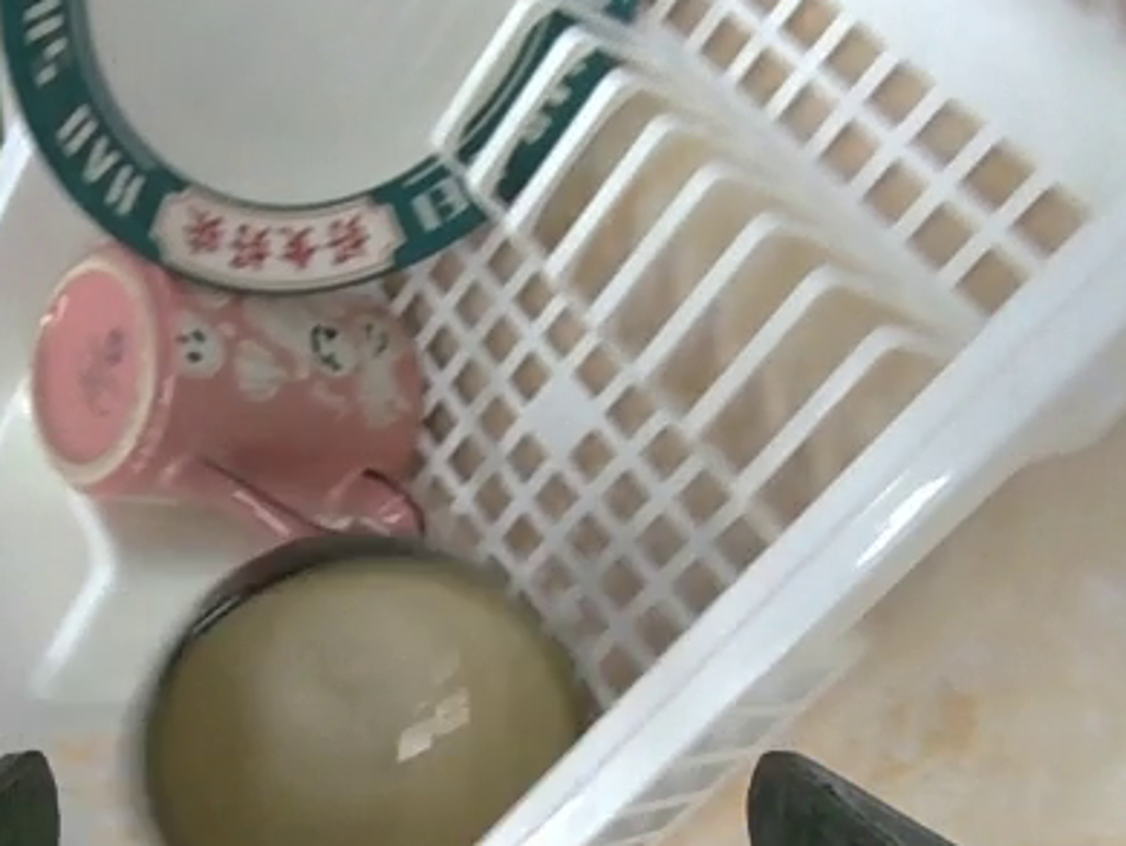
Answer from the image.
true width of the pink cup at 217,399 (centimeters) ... 7.1
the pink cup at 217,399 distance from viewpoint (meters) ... 0.399
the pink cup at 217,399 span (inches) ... 5.4
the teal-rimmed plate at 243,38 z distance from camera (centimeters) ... 36.8
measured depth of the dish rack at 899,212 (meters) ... 0.353
